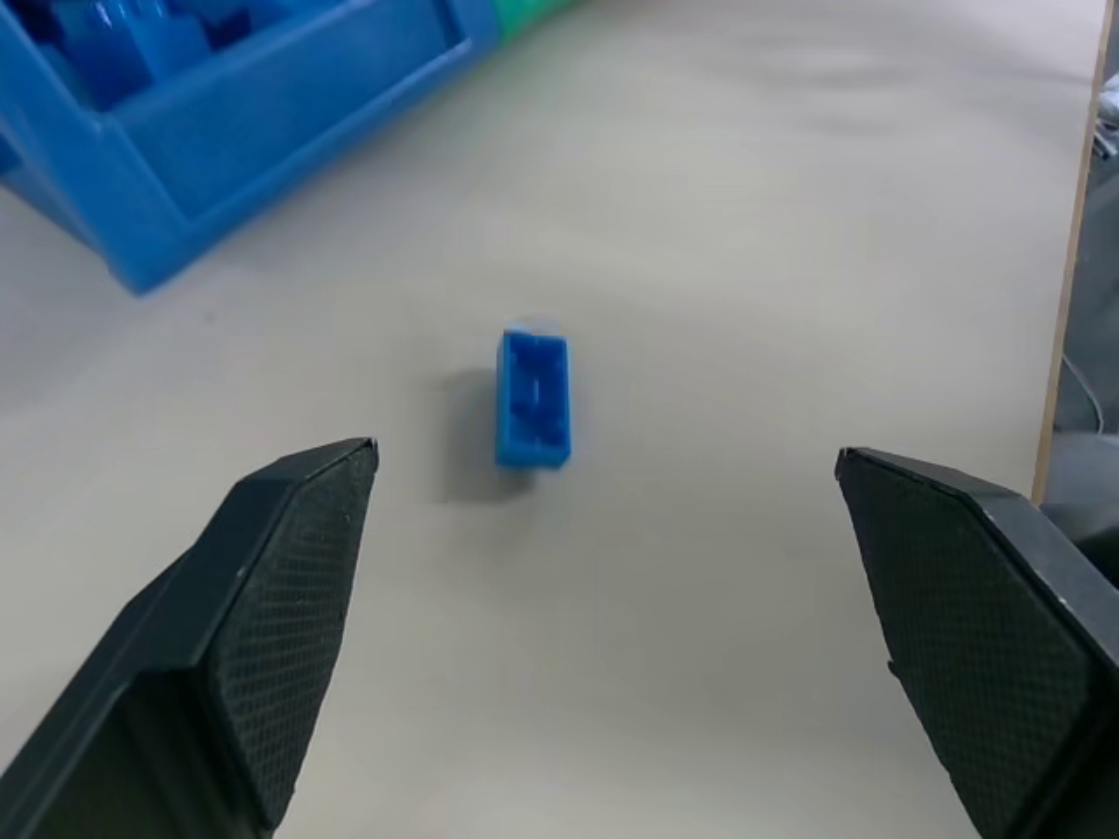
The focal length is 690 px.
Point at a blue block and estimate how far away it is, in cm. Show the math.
Position in the image: (534, 385)
Opposite edges: (534, 336), (534, 467)
Size in pixels = 467 - 336 = 131 px
Physical size ≈ 3.3 cm
Distance from the camera = focal length * physical size / size in pixels = 690 * 3.3 / 131 = 17.4 cm
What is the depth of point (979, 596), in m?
0.068
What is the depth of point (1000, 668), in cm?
6.5
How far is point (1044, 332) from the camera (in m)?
0.251
